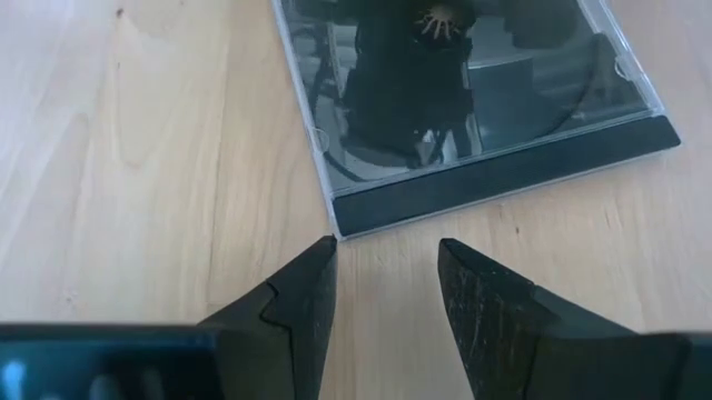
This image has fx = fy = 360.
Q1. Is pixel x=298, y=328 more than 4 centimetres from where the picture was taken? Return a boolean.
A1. True

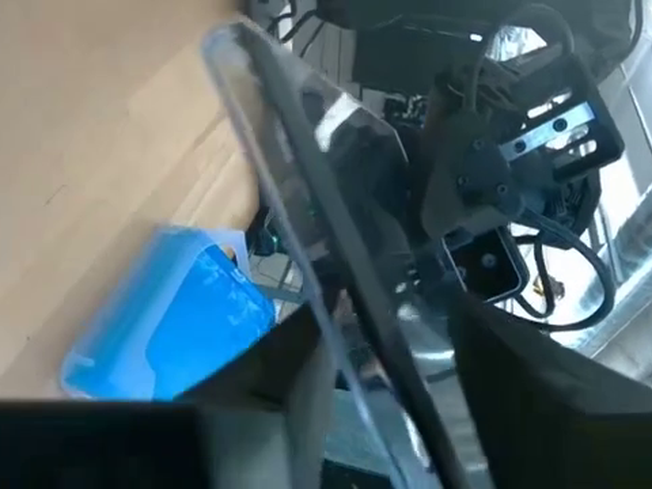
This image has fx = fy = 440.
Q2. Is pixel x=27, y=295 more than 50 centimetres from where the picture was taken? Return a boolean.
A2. False

